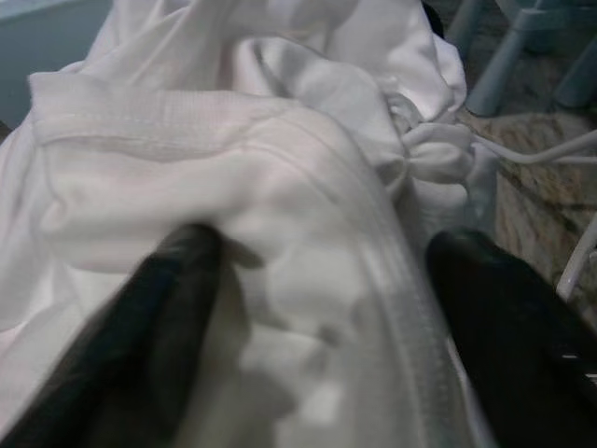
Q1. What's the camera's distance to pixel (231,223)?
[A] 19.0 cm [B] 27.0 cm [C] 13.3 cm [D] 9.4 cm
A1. [D]

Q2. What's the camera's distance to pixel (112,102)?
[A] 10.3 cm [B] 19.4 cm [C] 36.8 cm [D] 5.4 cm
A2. [A]

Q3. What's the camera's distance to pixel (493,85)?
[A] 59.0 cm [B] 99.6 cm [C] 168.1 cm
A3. [B]

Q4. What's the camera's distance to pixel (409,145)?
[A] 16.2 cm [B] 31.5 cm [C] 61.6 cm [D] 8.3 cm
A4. [A]

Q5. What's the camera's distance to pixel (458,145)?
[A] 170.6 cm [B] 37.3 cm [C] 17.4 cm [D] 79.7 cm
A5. [C]

